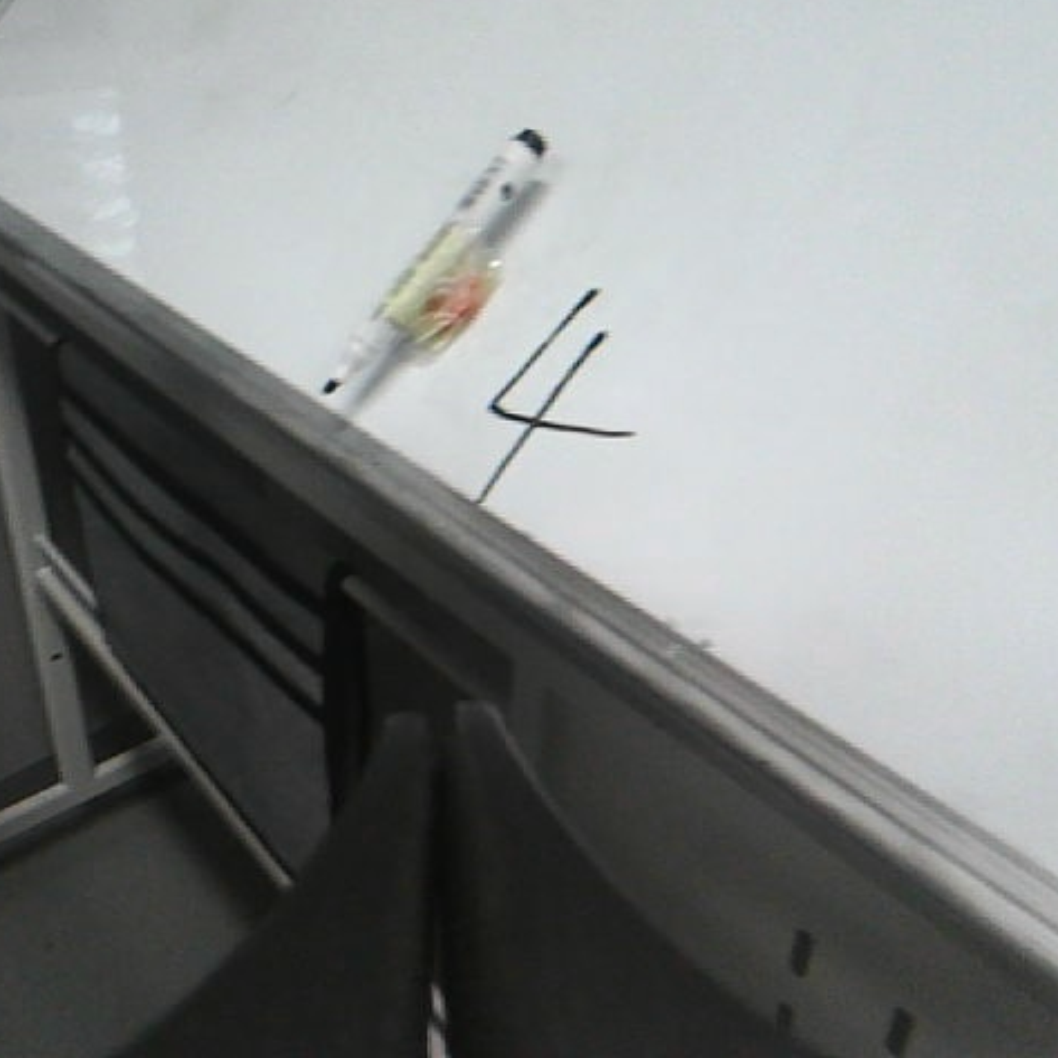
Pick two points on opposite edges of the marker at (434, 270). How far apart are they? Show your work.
Real size ≈ 12.3 cm
Edge pixels: (355, 374), (539, 135)
Apparent size = sqrt((539 - 355)^2 + (374 - 135)^2) = 302 px
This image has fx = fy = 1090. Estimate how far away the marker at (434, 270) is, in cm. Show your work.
Depth = focal length * real size / apparent size = 1090 * 12.3 / 302 = 44.4 cm
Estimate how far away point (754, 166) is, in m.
0.392
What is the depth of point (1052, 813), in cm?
26.7
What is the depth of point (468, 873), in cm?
8.5
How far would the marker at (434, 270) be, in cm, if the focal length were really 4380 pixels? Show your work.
Depth = focal length * real size / apparent size = 4380 * 12.3 / 302 = 178.4 cm
